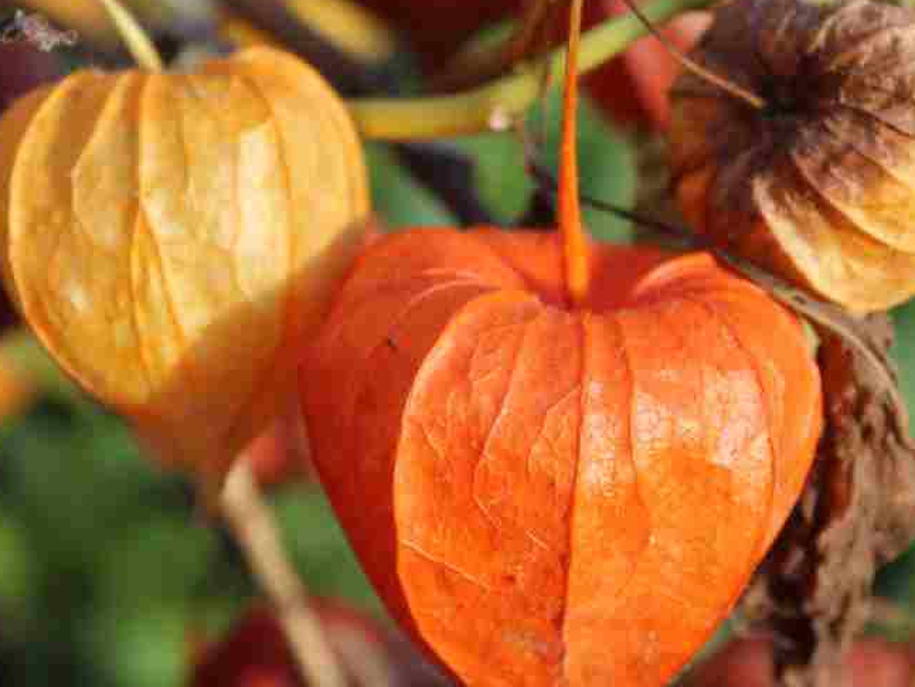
Does the orange physalis husk at pixel column 555, row 463 measure less than 23 mm from side to side? Answer yes or no.
No.
What's the distance to the green stem at pixel column 614, row 41 from the camera position?
Approximately 302 mm.
What depth would a depth sensor at the camera report for the orange stem at pixel column 570, row 156?
Approximately 278 mm.
Measure the straight-line distance from the orange physalis husk at pixel column 555, row 463 to the withered leaf at pixel column 846, row 489.
Approximately 40 mm.
